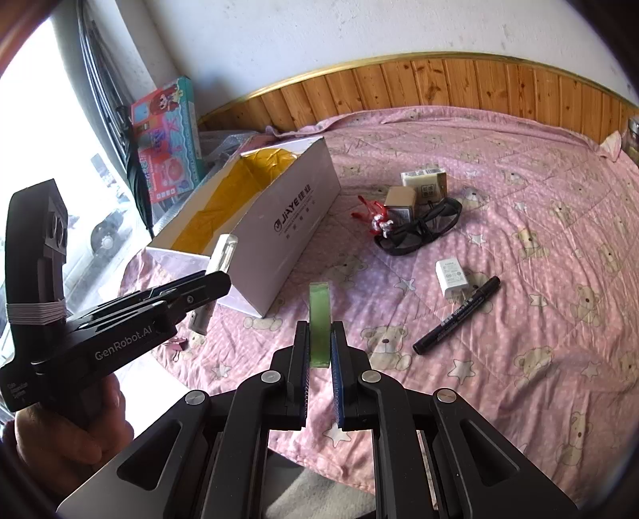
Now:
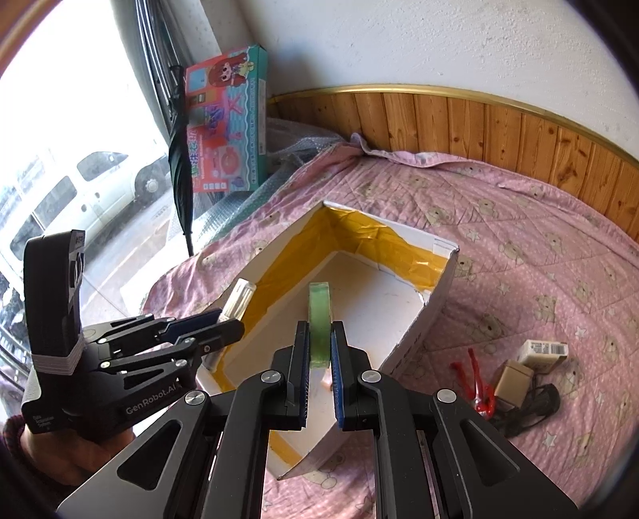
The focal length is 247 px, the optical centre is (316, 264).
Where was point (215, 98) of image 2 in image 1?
[156, 123]
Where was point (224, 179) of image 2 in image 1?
[173, 186]
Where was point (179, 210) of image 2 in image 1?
[140, 210]
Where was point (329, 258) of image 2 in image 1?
[255, 197]
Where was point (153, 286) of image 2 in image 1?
[126, 267]
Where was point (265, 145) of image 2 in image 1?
[200, 151]
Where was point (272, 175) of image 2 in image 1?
[209, 172]
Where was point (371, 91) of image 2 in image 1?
[271, 89]
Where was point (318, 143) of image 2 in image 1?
[239, 138]
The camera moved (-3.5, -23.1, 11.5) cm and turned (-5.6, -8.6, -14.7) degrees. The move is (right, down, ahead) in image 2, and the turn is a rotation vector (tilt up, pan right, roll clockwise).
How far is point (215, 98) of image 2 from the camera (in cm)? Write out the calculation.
Same point in image 1: (156, 123)
Lens distortion: too large to triangulate
Depth ≈ 60.5 cm
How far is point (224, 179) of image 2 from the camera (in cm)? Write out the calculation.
Same point in image 1: (173, 186)
Lens distortion: too large to triangulate
Depth ≈ 72.7 cm
